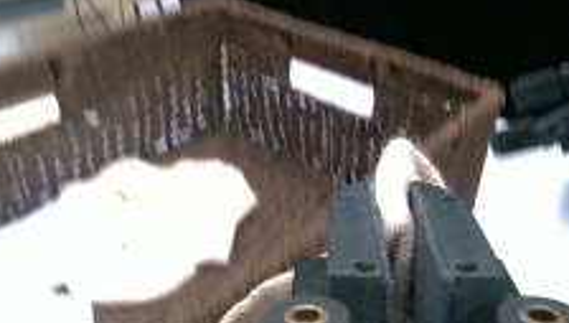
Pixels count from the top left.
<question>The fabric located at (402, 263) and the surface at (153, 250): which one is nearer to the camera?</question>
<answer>fabric located at (402, 263)</answer>
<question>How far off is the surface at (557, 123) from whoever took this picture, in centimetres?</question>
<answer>37.8</answer>
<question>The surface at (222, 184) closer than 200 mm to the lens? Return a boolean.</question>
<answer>false</answer>
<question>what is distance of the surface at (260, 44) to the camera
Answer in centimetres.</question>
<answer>45.8</answer>
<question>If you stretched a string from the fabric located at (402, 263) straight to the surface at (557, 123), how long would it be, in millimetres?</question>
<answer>331</answer>
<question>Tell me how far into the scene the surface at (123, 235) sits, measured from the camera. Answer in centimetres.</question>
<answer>35.6</answer>
